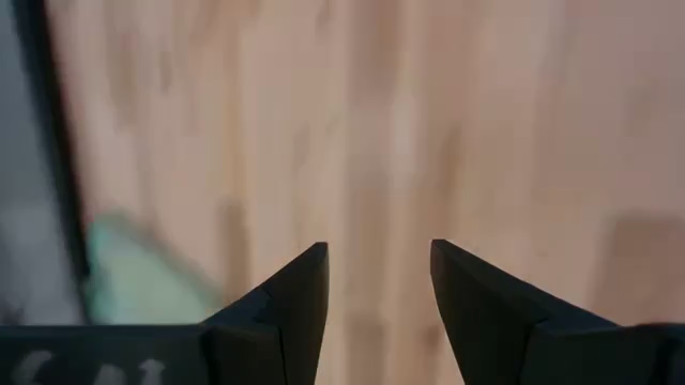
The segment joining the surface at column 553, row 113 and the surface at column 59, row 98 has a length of 448 millimeters.
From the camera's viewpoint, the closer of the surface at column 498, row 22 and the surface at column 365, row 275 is the surface at column 498, row 22.
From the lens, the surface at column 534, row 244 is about 226 millimeters away.
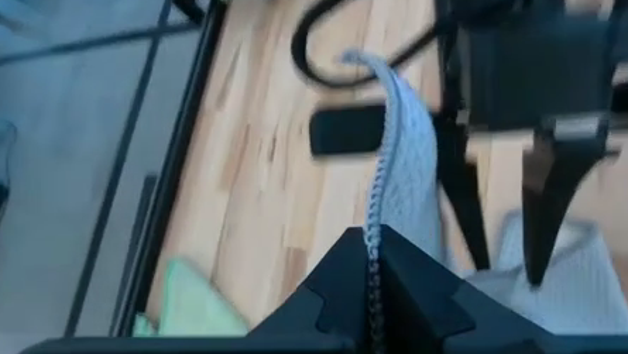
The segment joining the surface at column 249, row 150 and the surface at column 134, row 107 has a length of 1780 millimeters.
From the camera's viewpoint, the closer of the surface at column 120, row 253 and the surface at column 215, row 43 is the surface at column 215, row 43.
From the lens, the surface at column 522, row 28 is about 156 millimeters away.
